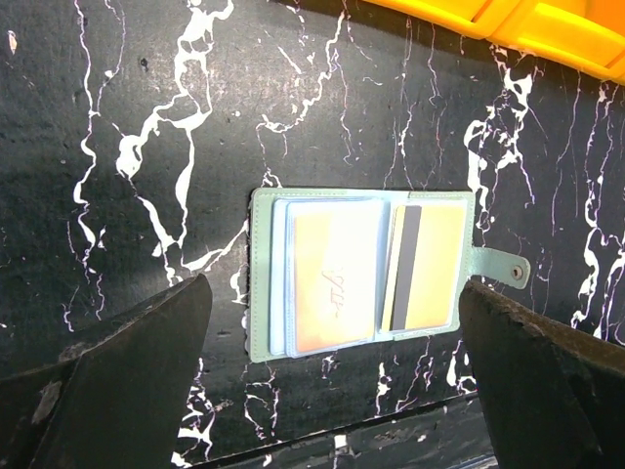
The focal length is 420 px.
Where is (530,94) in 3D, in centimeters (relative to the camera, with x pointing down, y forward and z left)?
(-10.2, 29.7, -15.9)

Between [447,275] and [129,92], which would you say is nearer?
[129,92]

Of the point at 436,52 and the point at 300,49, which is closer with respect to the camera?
the point at 300,49

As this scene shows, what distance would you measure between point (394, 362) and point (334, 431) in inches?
2.51

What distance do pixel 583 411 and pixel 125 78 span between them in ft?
0.713

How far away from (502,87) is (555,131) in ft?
0.214

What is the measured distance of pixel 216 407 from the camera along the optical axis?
25.7 centimetres

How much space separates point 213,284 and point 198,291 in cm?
10.0

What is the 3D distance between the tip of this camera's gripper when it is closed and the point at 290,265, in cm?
9.8

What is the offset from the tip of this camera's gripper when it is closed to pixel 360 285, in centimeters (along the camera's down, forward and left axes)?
(1.3, 11.8, -2.4)

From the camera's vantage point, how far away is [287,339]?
253 mm

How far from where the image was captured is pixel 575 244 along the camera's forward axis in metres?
0.349

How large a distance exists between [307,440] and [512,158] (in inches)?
9.80

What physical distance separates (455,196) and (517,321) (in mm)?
195

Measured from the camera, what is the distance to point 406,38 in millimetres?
252

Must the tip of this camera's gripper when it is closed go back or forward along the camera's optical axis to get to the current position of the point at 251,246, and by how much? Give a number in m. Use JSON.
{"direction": "forward", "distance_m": 0.090}

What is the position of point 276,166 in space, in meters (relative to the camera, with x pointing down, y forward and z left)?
(-0.038, 0.239, 0.020)

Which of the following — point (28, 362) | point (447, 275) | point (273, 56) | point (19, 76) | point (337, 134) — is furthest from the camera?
point (447, 275)

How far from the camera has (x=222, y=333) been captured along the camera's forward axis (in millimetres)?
248

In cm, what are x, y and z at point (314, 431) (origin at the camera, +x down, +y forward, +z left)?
(13.5, 28.8, -0.2)

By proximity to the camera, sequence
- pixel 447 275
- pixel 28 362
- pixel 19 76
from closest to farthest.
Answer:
1. pixel 28 362
2. pixel 19 76
3. pixel 447 275

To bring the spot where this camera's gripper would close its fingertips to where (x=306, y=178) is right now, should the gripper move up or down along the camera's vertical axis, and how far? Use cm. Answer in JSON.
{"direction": "up", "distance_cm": 5.2}

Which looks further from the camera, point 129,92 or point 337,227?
point 337,227

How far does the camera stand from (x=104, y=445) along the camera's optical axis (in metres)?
0.086

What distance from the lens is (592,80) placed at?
317 mm

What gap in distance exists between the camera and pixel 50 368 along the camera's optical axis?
0.075 m

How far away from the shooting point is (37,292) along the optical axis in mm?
209
